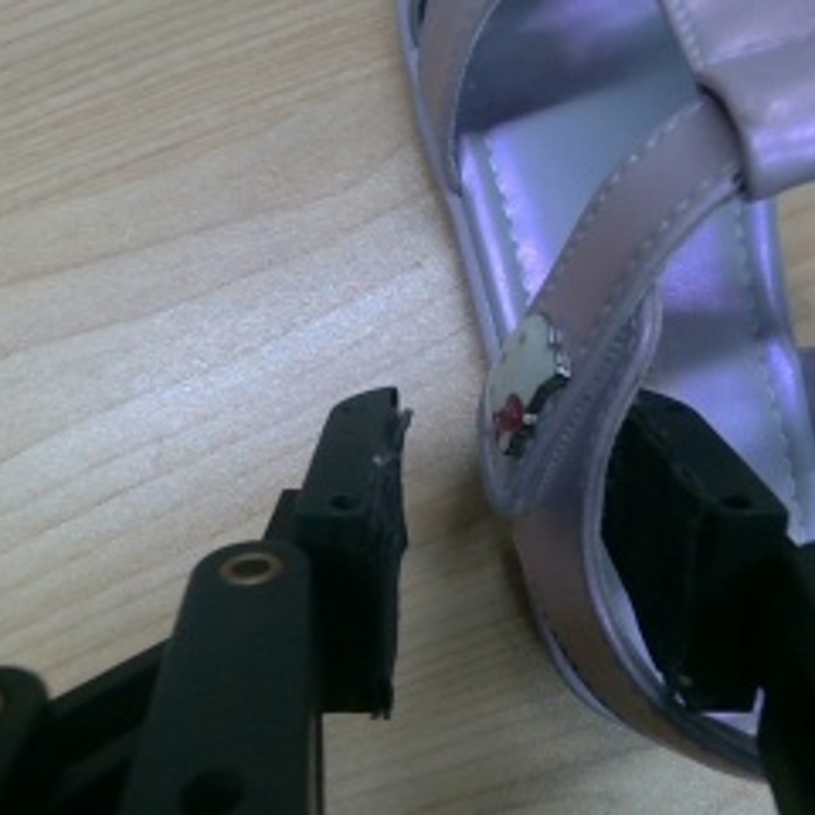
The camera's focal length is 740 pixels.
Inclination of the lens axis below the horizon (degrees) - 86°
